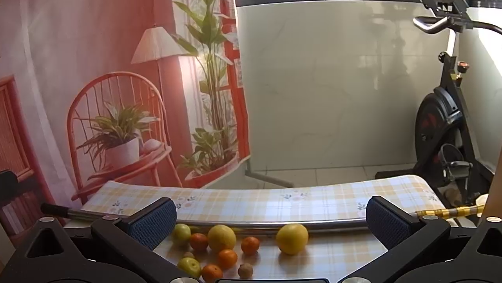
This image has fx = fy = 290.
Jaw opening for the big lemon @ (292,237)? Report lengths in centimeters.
6 cm
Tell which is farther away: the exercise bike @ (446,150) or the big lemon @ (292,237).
the exercise bike
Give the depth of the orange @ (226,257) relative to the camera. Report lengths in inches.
19 in
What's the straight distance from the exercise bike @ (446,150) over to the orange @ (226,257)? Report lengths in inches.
32 in
